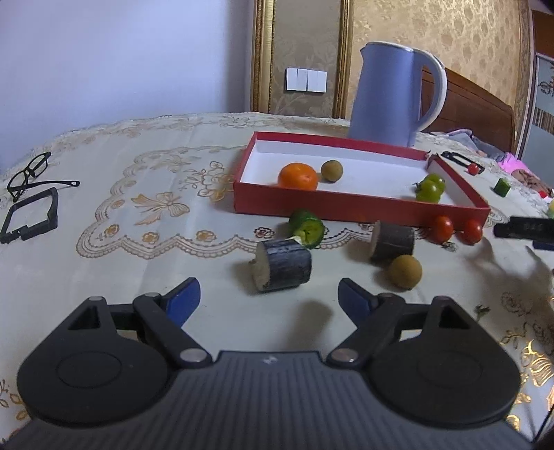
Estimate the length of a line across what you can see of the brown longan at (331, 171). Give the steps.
Real span ~ 2.9 cm
Edge pixels: (331, 160), (331, 183)
Apparent span = 183 - 160 = 23 px
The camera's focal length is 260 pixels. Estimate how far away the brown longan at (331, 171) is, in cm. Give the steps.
Depth = focal length * real span / apparent span = 260 * 2.9 / 23 = 32.8 cm
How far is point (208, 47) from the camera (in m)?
0.796
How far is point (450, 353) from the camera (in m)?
0.051
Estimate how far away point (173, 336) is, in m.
0.068
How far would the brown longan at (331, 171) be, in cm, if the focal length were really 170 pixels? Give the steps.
Depth = focal length * real span / apparent span = 170 * 2.9 / 23 = 21.4 cm
